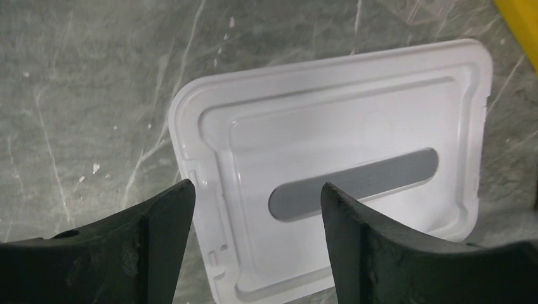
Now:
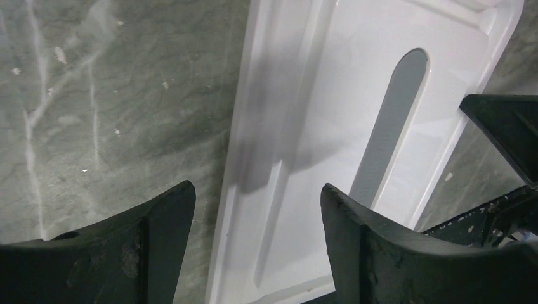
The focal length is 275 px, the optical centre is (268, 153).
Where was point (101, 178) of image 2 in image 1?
hidden
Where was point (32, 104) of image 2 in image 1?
[148, 147]
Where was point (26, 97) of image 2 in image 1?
[147, 142]
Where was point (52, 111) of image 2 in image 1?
[158, 154]
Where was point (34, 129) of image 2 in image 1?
[142, 162]
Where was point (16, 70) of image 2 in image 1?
[149, 125]
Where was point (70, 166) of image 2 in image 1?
[151, 193]
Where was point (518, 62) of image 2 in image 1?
[501, 193]
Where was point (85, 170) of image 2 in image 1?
hidden
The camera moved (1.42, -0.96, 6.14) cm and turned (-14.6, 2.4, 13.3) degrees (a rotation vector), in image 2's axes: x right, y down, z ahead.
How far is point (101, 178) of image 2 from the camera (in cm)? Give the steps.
In image 1: hidden, so can't triangulate
Estimated depth ≈ 16.1 cm
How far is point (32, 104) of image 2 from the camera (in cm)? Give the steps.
In image 1: (148, 147)
Lens distortion: small
Without the rotation = (148, 147) rotated by (14.6, -2.4, -13.3) degrees = (124, 106)
Disparity in x = 124 − 32 = 92 px
Pixels from centre = 124 − 268 = -144 px
Depth = (focal length × move right − pixels from centre × move ahead) ÷ disparity = (275 × 1.42 − (-144) × 6.14) ÷ 92 = (390.5 − (-884.16)) ÷ 92 = 1274.66 ÷ 92 = 13.9 cm
